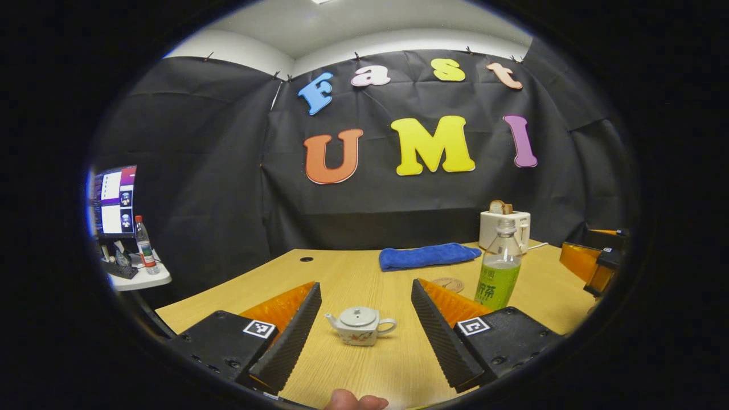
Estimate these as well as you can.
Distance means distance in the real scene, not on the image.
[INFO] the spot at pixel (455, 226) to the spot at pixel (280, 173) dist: 0.890m
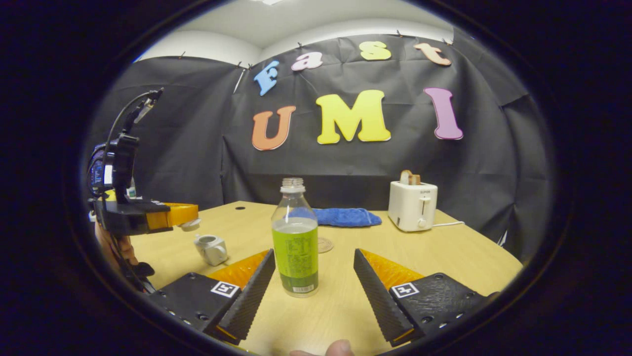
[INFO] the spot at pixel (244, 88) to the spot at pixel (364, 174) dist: 1.332m
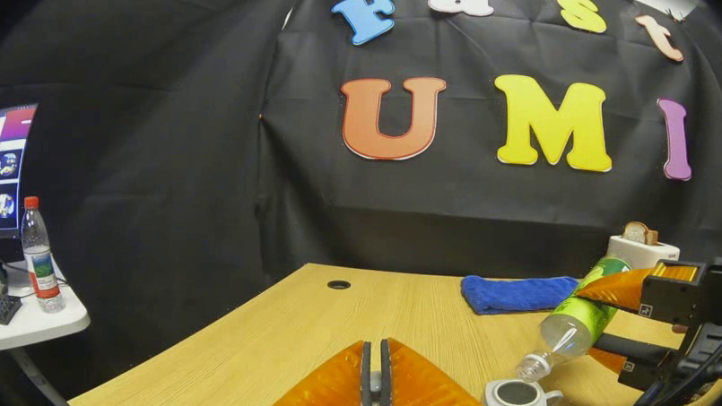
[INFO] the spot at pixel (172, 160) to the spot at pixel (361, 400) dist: 0.801m
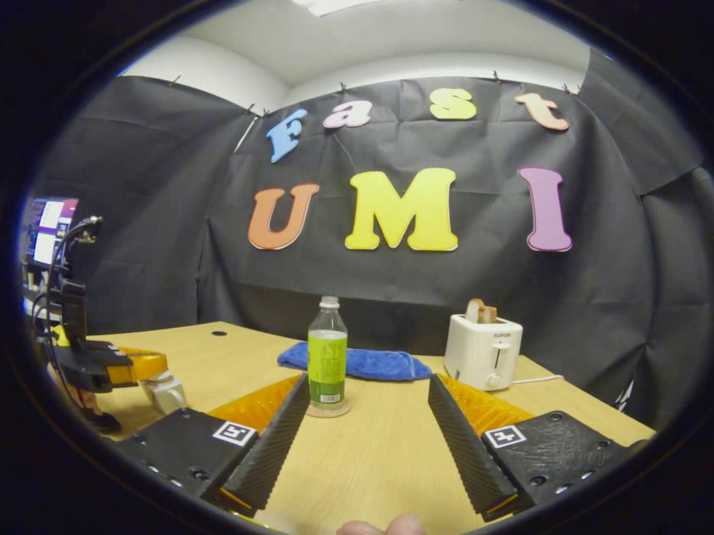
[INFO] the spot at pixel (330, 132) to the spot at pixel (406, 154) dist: 0.434m
